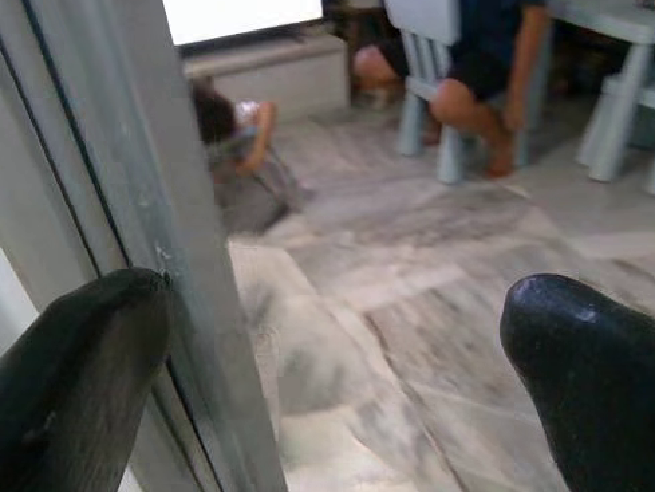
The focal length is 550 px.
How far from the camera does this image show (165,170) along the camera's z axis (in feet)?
0.304

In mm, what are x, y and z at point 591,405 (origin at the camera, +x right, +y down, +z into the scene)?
(38, 23, 79)

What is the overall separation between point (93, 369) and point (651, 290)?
4.653ft

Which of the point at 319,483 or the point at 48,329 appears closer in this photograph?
the point at 48,329

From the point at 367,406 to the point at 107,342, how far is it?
1.009 m

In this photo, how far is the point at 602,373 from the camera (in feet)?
0.256

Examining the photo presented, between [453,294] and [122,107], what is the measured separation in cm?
124.3

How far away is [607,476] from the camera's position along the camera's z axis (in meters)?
0.073

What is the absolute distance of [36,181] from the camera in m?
0.089

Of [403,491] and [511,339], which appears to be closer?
[511,339]

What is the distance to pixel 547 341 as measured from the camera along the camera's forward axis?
9.1 cm

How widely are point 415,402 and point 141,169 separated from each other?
1.015 m

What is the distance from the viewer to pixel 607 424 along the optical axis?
74mm

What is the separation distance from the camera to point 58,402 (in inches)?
2.43

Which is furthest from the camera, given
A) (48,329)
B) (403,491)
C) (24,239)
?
(403,491)

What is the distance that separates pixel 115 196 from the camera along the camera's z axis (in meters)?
0.090

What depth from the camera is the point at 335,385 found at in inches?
42.36

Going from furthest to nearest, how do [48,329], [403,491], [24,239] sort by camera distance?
[403,491] > [24,239] > [48,329]

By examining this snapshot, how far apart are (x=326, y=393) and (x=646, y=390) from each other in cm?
103.0

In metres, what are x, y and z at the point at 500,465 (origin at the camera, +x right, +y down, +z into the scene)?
(0.296, 0.379, 0.928)

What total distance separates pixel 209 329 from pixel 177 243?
0.019 meters

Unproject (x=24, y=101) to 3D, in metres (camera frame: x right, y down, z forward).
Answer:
(-0.046, -0.022, 0.081)

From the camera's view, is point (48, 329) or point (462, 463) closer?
point (48, 329)
